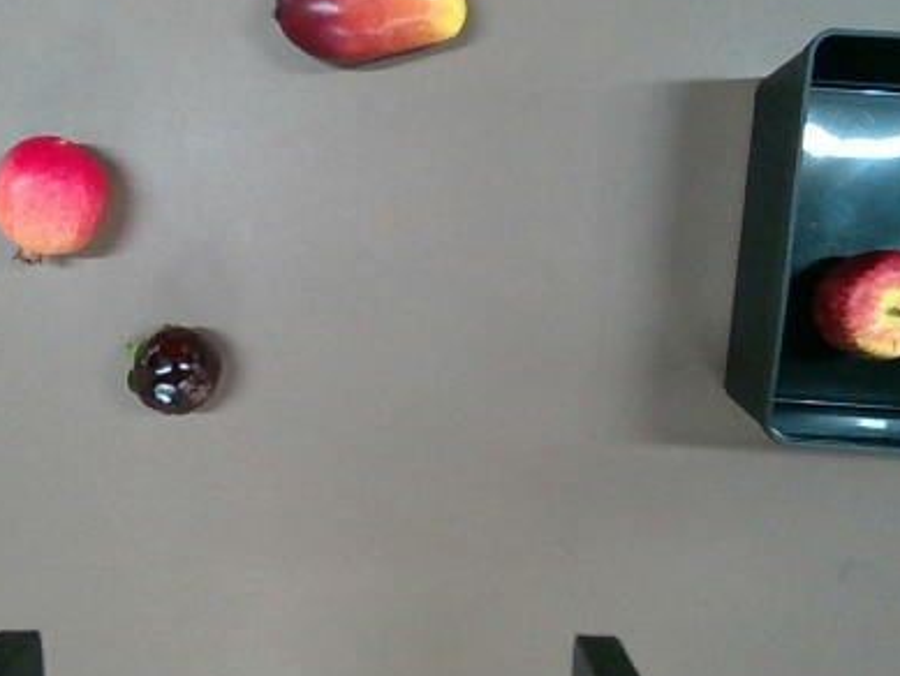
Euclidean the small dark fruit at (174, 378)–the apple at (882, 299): 45.7 cm
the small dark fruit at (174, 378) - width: 5.9 cm
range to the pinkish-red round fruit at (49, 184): 57.5 cm
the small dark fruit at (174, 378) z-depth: 60.4 cm
